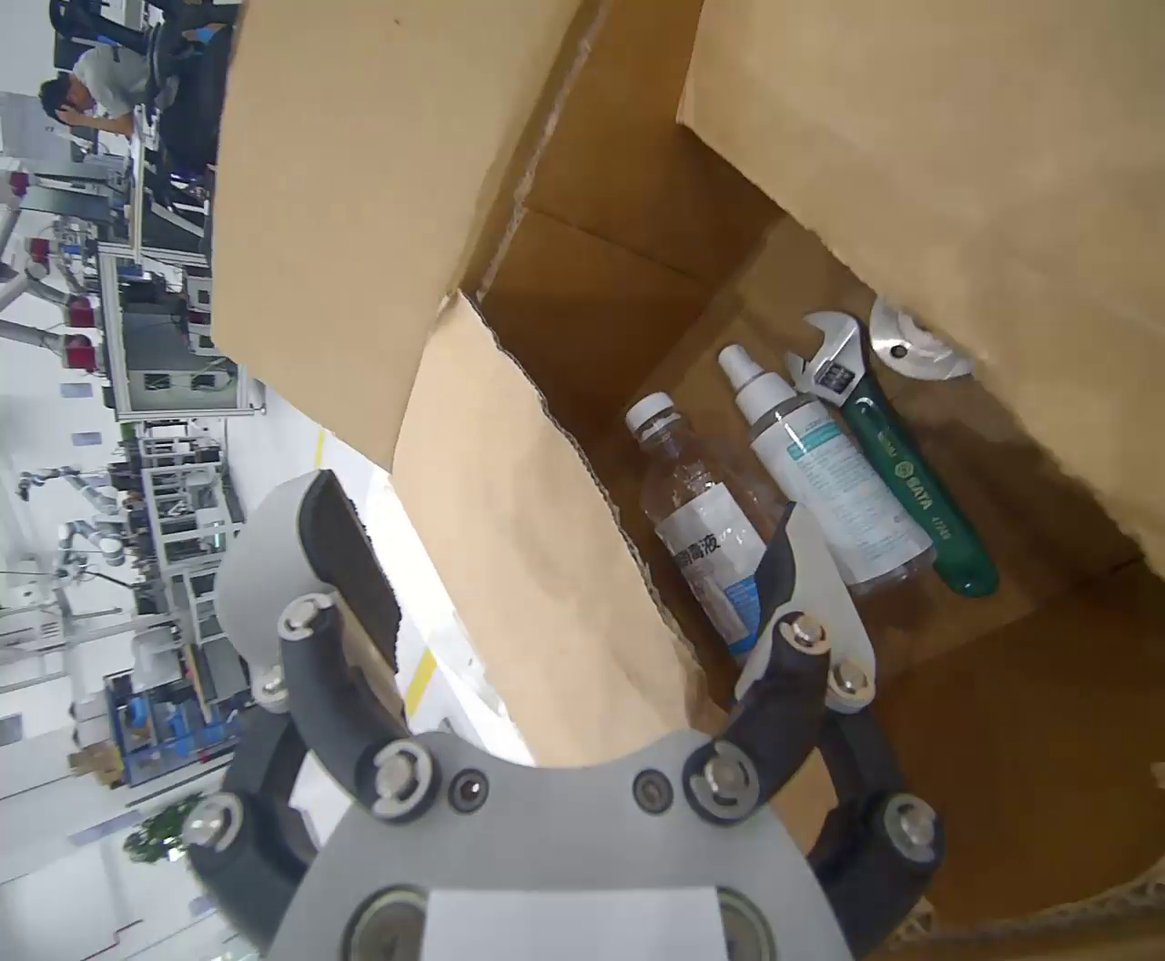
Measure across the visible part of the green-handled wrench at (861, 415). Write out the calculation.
True span ≈ 15.5 cm
Edges: (806, 317), (960, 593)
Apparent span = sqrt((960 - 806)^2 + (593 - 317)^2) = 316 px
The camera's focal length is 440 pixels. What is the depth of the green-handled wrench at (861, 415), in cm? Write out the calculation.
Depth = focal length * true span / apparent span = 440 * 15.5 / 316 = 21.6 cm
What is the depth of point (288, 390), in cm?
22.8
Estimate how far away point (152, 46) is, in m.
1.766
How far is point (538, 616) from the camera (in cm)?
15.6
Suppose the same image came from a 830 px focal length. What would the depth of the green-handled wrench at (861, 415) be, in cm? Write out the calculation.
Depth = focal length * true span / apparent span = 830 * 15.5 / 316 = 40.7 cm
